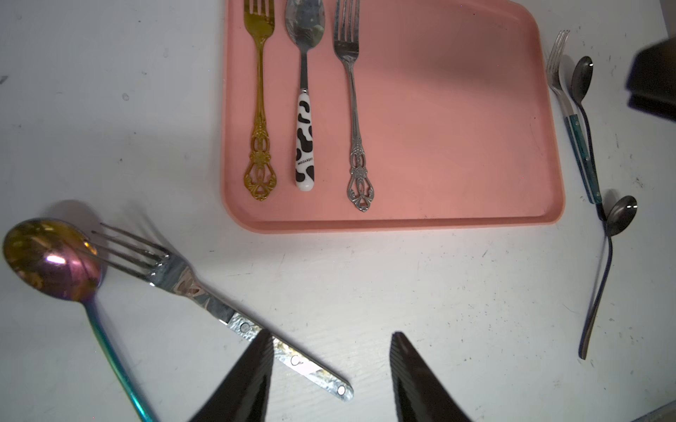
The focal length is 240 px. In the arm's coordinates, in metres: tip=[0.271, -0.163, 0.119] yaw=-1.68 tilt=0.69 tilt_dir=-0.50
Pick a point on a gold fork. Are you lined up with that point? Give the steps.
Gold fork: pixel (259, 102)
Going straight down, the gripper lands at: (295, 292)
Error right in the image ≈ -0.035 m
Error up in the image ≈ 0.150 m
Image right, in the arm's axes = (cos(yaw), sin(yaw)) = (cos(-1.68), sin(-1.68)) = (-0.109, -0.994)
Image up, in the arm's axes = (-sin(yaw), cos(yaw)) = (0.994, -0.109)
Move = error right * image right + error up * image up = -0.035 * (-0.109, -0.994) + 0.150 * (0.994, -0.109) = (0.153, 0.018) m
Goal = tip + move = (0.271, -0.163) + (0.153, 0.018) = (0.424, -0.145) m
Distance to move = sqrt(0.153^2 + 0.018^2) = 0.154 m
Lined up (within 0.02 m)? 0.154 >= 0.02, so no
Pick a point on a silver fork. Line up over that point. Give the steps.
Silver fork: pixel (352, 109)
Going straight down, the gripper lands at: (295, 292)
Error right in the image ≈ 0.051 m
Error up in the image ≈ 0.158 m
Image right, in the arm's axes = (cos(yaw), sin(yaw)) = (cos(-1.68), sin(-1.68)) = (-0.109, -0.994)
Image up, in the arm's axes = (-sin(yaw), cos(yaw)) = (0.994, -0.109)
Move = error right * image right + error up * image up = 0.051 * (-0.109, -0.994) + 0.158 * (0.994, -0.109) = (0.151, -0.068) m
Goal = tip + move = (0.271, -0.163) + (0.151, -0.068) = (0.422, -0.231) m
Distance to move = sqrt(0.151^2 + (-0.068)^2) = 0.166 m
Already lined up (within 0.02 m)? 0.166 >= 0.02, so no
